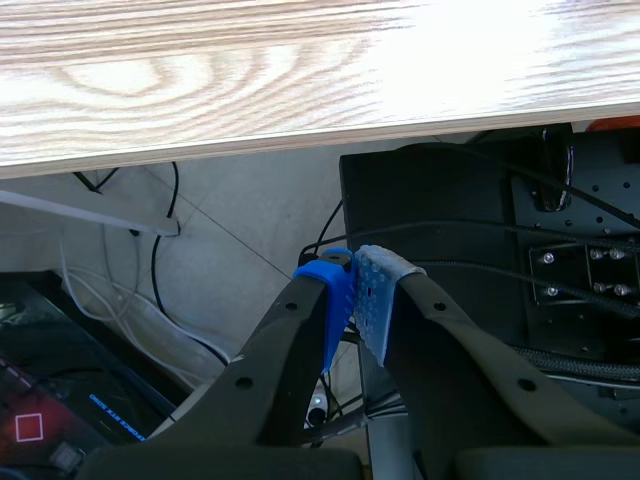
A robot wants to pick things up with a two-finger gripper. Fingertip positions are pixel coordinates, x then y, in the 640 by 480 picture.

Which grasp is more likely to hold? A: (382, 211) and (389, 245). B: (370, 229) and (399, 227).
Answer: A

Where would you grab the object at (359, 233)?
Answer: [[382, 214], [388, 242]]

